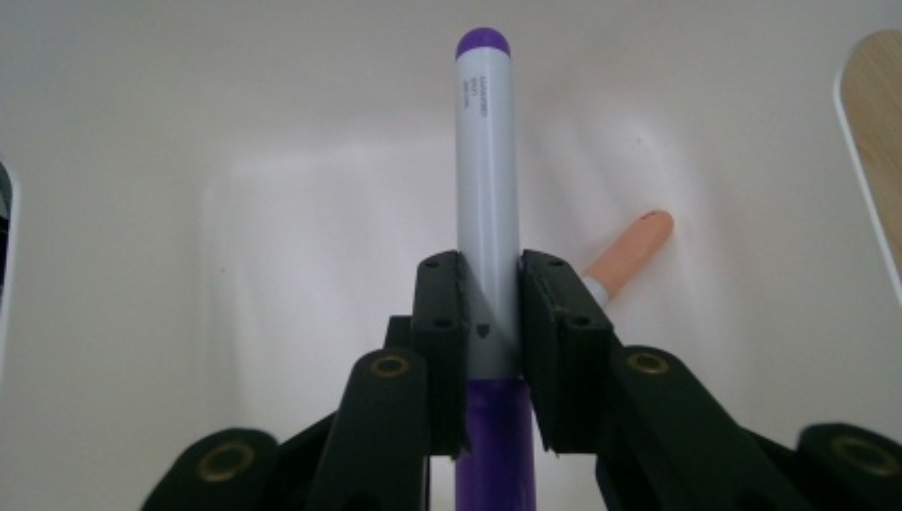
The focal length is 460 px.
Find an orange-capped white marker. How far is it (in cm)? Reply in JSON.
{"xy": [630, 252], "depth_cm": 20.8}
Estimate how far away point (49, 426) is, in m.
0.143
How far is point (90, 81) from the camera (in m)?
0.151
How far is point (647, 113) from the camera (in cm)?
20.0
